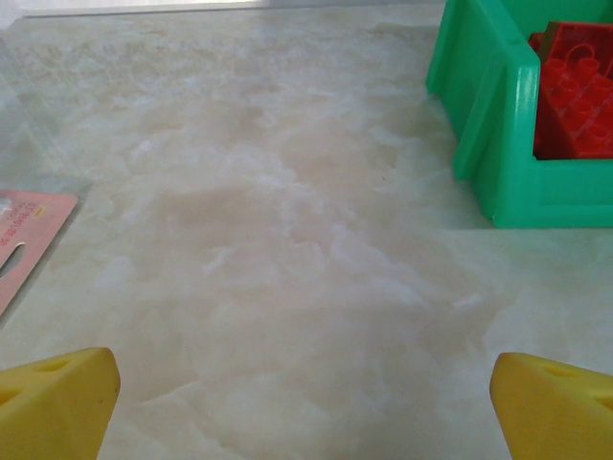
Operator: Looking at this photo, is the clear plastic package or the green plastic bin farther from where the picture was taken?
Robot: the clear plastic package
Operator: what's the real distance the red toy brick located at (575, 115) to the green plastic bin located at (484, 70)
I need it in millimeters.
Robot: 47 millimeters
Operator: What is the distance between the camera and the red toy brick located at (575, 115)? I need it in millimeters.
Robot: 171 millimeters
